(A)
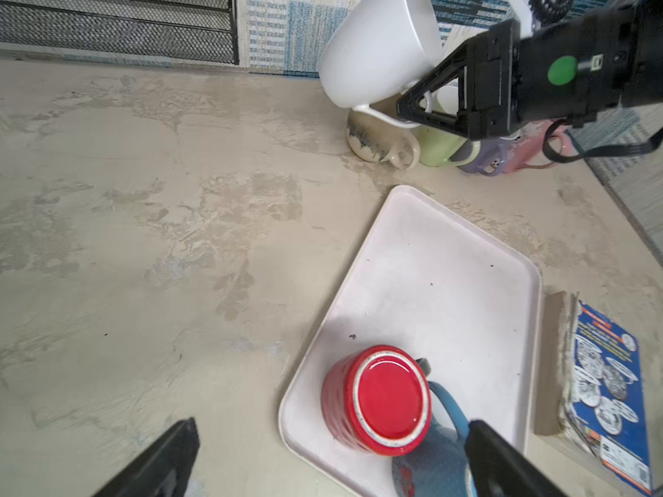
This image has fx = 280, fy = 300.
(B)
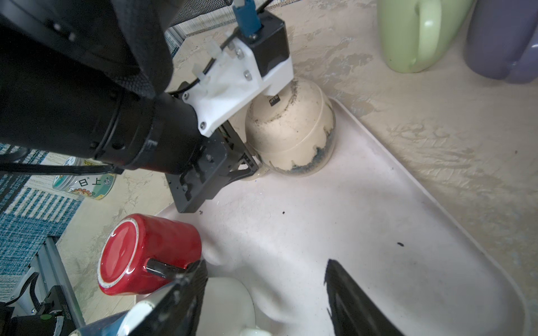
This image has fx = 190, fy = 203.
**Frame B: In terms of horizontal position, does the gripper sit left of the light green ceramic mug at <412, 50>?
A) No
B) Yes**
B

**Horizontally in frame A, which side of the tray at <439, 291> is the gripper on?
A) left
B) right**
A

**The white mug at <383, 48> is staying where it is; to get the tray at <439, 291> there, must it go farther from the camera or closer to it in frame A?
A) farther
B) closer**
B

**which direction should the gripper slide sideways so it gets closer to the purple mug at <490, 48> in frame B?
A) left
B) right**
B

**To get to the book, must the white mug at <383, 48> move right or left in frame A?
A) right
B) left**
A

